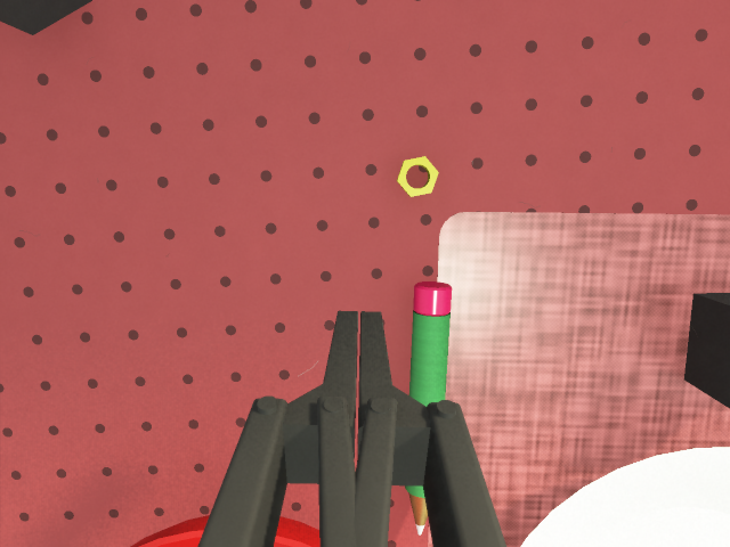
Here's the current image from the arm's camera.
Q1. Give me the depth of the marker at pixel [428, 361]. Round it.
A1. about 22 centimetres

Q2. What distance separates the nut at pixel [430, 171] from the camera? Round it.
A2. about 22 centimetres

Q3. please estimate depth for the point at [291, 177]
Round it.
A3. about 23 centimetres

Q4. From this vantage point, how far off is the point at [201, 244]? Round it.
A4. about 23 centimetres

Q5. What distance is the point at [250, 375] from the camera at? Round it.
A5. about 24 centimetres

